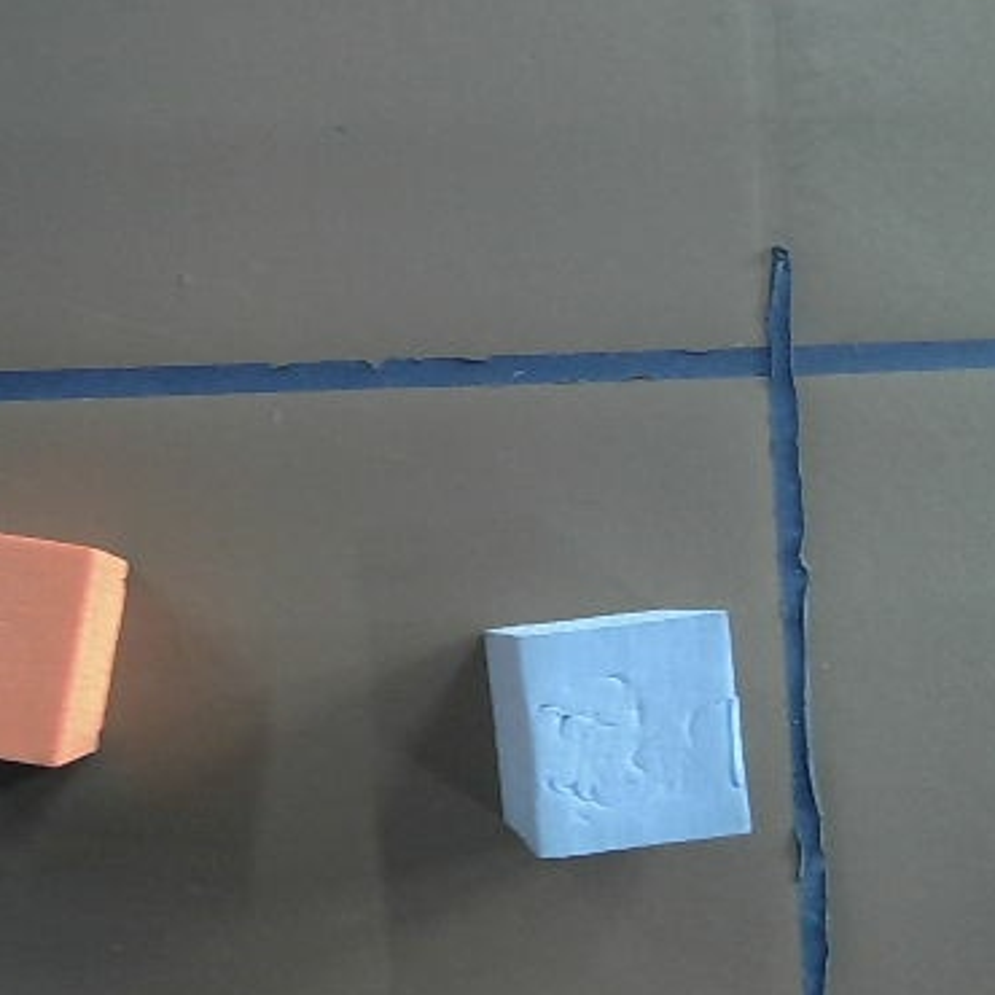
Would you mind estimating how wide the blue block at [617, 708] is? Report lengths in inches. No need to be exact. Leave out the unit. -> 3
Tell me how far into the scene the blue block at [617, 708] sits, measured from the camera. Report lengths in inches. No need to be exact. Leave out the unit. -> 13
